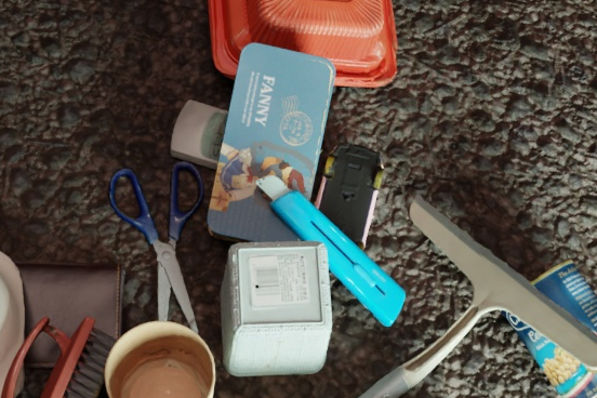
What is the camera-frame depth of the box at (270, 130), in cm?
86.8
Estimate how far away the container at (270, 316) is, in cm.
82.3
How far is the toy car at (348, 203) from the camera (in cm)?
89.7
